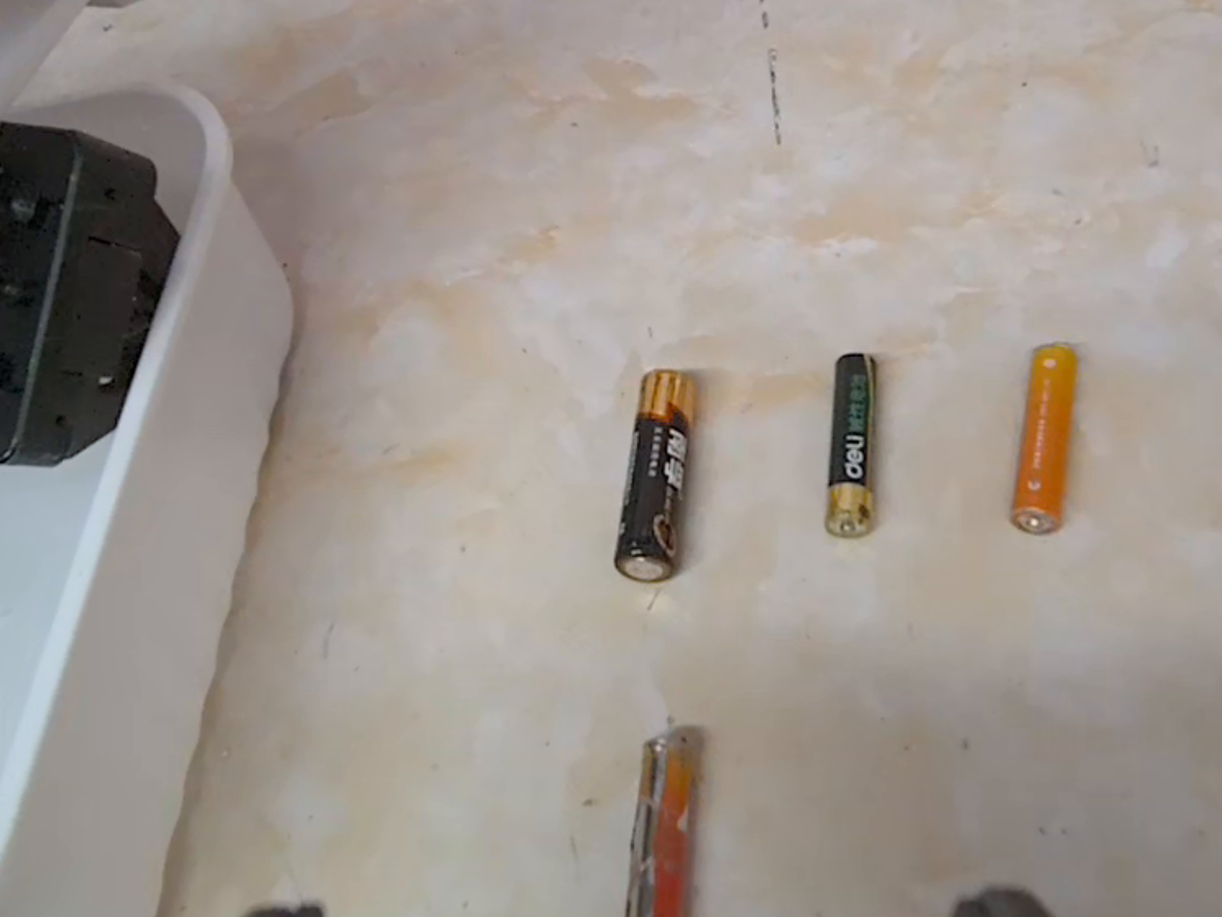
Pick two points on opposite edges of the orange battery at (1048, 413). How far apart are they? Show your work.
Real size ≈ 4.4 cm
Edge pixels: (1034, 533), (1057, 344)
Size in the image = √((1057 − 1034)² + (533 − 344)²) = 190 px
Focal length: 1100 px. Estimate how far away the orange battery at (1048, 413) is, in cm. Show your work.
Depth = focal length × real size ÷ size in the image = 1100 × 4.4 ÷ 190 = 25.5 cm
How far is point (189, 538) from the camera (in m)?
0.258
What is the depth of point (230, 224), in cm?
28.5
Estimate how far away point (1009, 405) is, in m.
0.268
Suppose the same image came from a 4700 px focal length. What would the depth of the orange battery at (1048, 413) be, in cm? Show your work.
Depth = focal length × real size ÷ size in the image = 4700 × 4.4 ÷ 190 = 108.8 cm
